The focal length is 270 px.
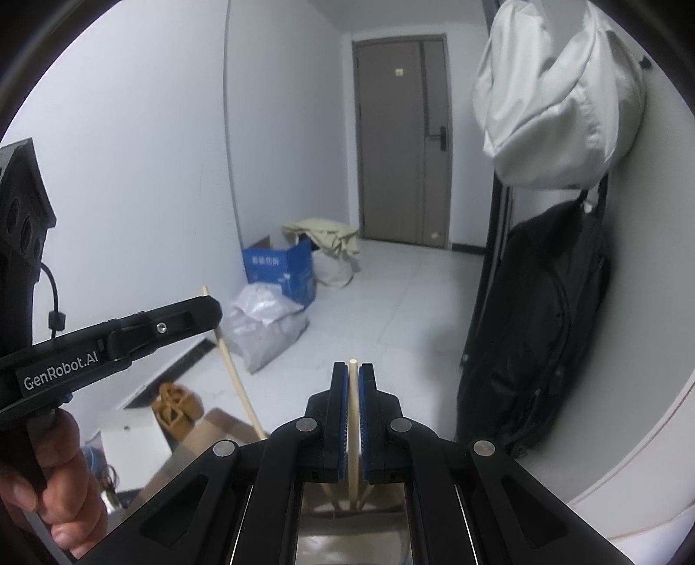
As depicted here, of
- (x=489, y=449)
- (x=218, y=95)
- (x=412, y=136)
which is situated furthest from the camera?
(x=412, y=136)

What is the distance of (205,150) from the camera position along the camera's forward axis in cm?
92.4

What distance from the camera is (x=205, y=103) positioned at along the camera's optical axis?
0.819 m

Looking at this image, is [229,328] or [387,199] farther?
[387,199]

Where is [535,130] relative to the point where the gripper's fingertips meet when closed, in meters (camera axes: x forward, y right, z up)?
(0.026, 0.156, 0.184)

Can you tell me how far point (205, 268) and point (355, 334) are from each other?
0.781 m

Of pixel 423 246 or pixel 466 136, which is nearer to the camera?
pixel 466 136

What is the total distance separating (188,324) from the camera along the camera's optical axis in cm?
11.9

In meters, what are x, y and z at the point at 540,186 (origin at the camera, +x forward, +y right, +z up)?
(0.204, 0.189, 0.116)

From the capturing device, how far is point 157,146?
2.311ft

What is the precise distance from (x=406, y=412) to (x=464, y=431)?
18.72 inches

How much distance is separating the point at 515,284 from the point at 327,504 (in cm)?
34.5

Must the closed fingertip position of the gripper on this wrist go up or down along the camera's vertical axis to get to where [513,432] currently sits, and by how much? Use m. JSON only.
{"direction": "down", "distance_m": 0.167}

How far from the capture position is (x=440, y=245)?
2.313 meters

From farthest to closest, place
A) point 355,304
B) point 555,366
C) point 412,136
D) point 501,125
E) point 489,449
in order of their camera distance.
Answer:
point 412,136 > point 355,304 > point 555,366 > point 501,125 > point 489,449

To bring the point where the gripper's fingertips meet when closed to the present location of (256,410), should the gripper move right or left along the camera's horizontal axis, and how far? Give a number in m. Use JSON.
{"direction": "left", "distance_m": 0.358}

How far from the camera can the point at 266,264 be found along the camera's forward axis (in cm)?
127.5

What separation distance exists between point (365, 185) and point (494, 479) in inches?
99.36

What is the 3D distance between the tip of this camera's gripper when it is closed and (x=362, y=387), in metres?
0.026

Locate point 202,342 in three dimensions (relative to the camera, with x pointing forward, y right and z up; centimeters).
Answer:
(112.8, -72.3, -19.8)

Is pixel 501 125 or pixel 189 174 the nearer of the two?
pixel 501 125

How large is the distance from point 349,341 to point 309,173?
1.239 m

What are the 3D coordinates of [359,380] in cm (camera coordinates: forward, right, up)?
(11.1, 0.2, -3.4)

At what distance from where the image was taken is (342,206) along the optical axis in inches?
89.29

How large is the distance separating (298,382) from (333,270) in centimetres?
77.7

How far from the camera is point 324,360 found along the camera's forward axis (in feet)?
3.667

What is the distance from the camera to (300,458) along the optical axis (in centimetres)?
6.8
